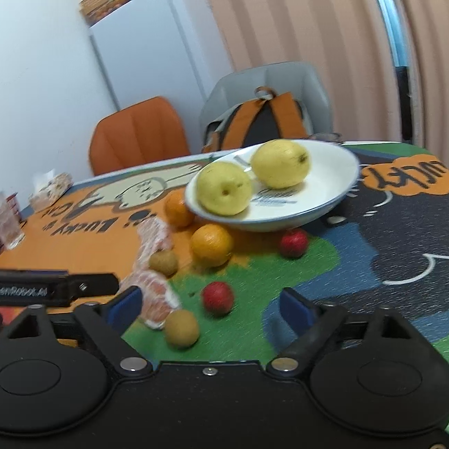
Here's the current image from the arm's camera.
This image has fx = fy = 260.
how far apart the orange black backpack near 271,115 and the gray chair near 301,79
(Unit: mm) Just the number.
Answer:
171
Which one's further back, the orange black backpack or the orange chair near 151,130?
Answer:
orange chair
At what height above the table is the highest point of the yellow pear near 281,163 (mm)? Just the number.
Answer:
65
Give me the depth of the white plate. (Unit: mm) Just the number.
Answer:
277
